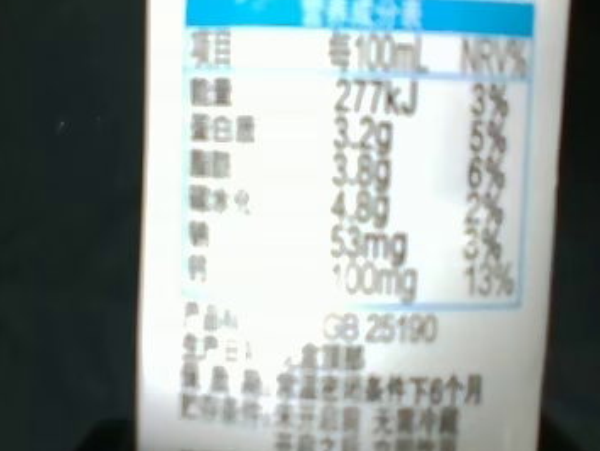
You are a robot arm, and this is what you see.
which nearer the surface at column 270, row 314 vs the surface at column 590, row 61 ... the surface at column 270, row 314
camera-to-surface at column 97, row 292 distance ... 38 centimetres
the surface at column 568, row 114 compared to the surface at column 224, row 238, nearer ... the surface at column 224, row 238
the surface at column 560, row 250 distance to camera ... 38 centimetres
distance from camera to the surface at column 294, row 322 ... 9 centimetres
